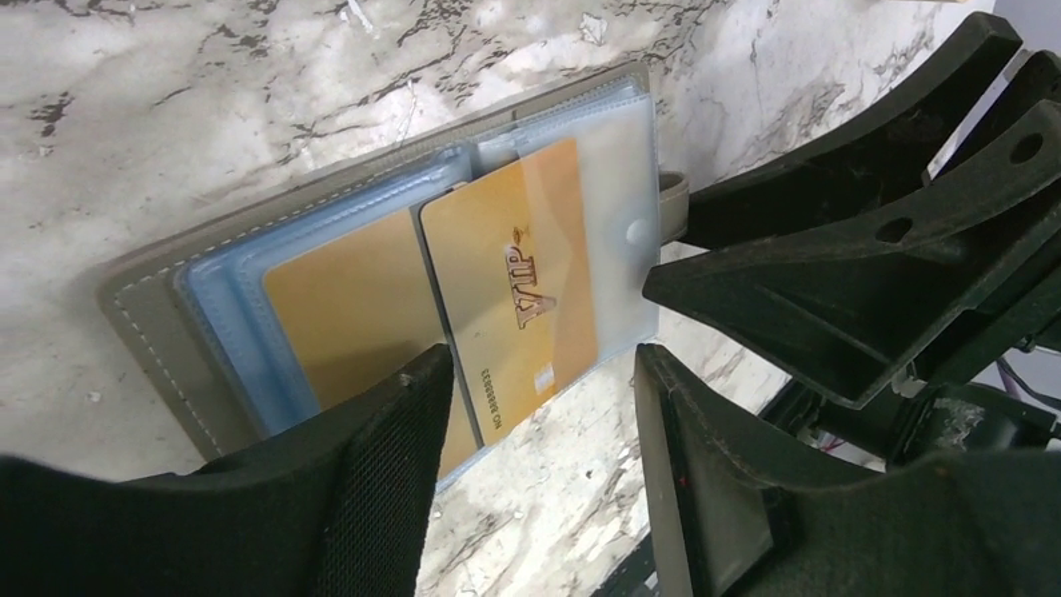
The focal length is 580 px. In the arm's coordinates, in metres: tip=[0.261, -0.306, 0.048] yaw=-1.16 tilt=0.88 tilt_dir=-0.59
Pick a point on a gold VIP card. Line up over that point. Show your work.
Gold VIP card: pixel (505, 226)
Where the gripper would land: (481, 321)
Gap right in the image ≈ 0.010 m
Gap up in the image ≈ 0.026 m
Image right, in the arm's axes = (cos(yaw), sin(yaw)) = (cos(-1.16), sin(-1.16)) = (0.399, -0.917)
Image up, in the arm's axes = (-sin(yaw), cos(yaw)) = (0.917, 0.399)
Move = gap right × image right + gap up × image up = 0.010 × (0.399, -0.917) + 0.026 × (0.917, 0.399) = (0.028, 0.001) m
New position = tip + move = (0.261, -0.306) + (0.028, 0.001) = (0.289, -0.305) m
Distance to move = √(0.028² + 0.001²) = 0.028 m
Lined up before the move (within 0.02 m)? 0.028 ≥ 0.02, so no
